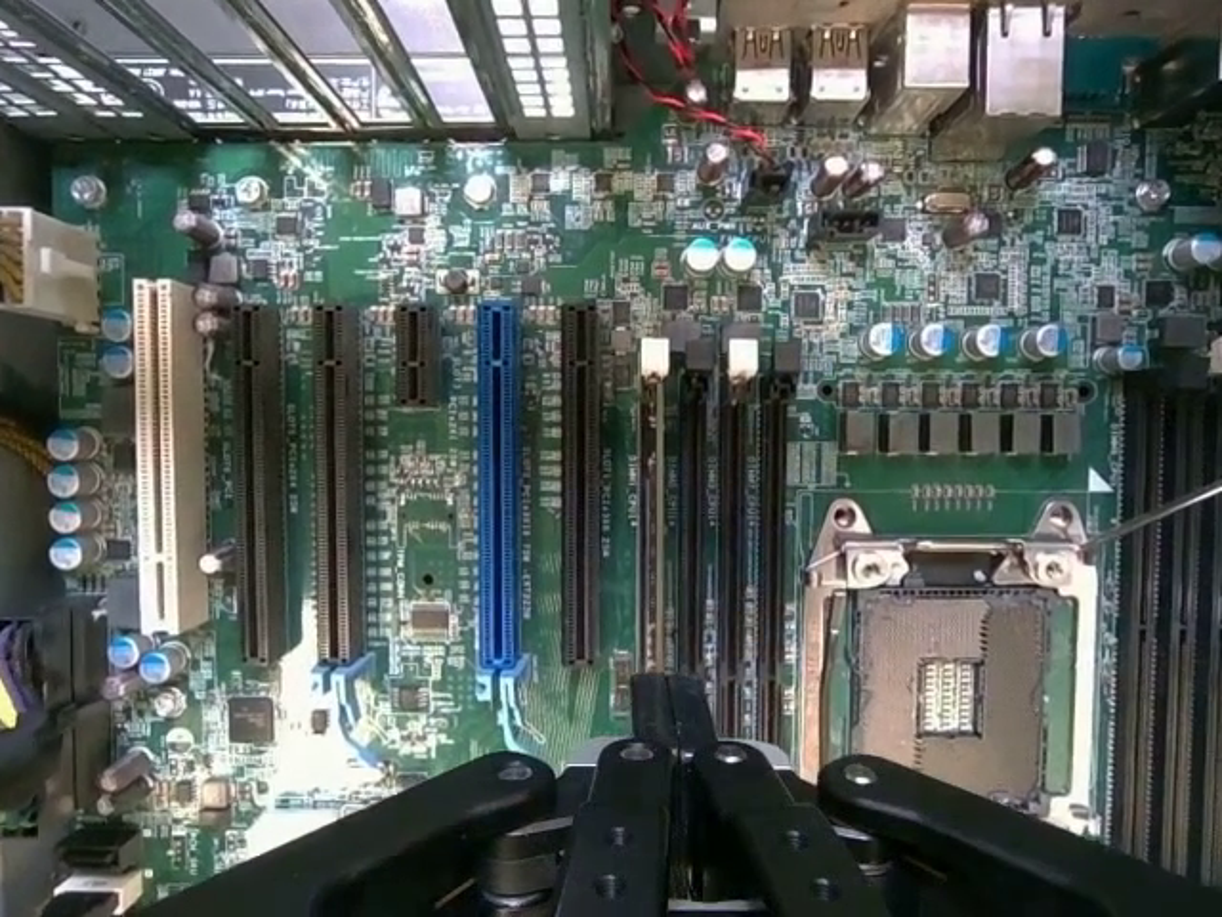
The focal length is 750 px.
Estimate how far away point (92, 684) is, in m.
0.188
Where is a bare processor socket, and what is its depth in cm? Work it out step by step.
Position in the image: (948, 669)
Endpoints: (803, 657), (1095, 666)
Size in the image = sqrt((1095 - 803)**2 + (666 - 657)**2) = 292 px
Real size ~ 7.7 cm
Depth = focal length * real size / size in the image = 750 * 7.7 / 292 = 19.8 cm
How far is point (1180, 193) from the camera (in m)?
0.190
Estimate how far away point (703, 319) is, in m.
0.192
